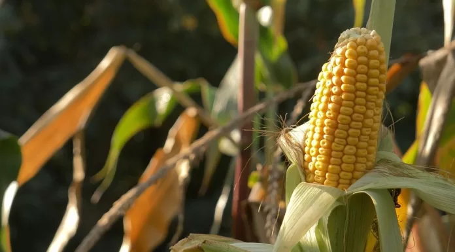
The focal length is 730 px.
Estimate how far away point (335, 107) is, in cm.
62.0
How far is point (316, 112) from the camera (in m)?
0.638
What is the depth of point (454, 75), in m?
0.792
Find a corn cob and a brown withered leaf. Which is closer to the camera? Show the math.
Corn cob: at (346, 110), depth: about 61.6 cm
Brown withered leaf: at (67, 116), depth: about 103.5 cm
Compare the depths: 61.6 < 103.5
Closer: corn cob
